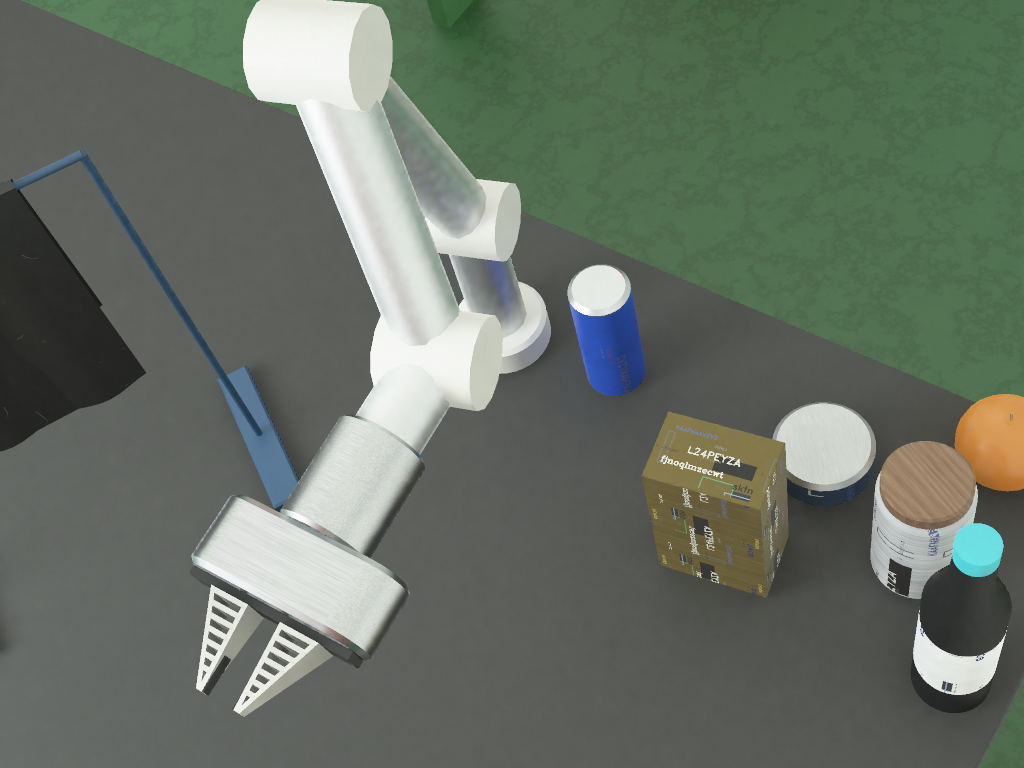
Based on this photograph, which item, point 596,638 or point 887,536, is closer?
point 887,536

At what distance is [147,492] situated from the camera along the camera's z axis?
134.1 centimetres

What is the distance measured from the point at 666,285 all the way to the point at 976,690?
1.555ft

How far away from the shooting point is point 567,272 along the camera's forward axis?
1.39m

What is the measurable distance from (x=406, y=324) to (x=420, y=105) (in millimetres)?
1478

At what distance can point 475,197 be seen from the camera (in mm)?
1149

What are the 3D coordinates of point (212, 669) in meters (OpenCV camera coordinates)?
(-0.189, 0.180, 0.922)

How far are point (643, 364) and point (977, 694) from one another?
0.40 metres

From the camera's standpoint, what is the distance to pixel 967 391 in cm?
192.7

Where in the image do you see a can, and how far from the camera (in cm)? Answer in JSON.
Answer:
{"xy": [607, 329], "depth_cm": 121.5}

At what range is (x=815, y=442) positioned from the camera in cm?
120.9

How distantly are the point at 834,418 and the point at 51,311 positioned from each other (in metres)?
0.63

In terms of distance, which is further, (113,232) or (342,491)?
(113,232)

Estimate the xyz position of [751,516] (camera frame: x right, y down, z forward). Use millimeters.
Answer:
(175, 97, 1065)

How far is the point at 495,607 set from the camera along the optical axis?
1218 mm

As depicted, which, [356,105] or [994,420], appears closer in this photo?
[356,105]

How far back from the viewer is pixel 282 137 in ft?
5.09

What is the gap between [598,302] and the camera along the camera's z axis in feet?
3.94

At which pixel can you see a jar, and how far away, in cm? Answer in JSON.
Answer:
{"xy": [919, 513], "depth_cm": 105.0}
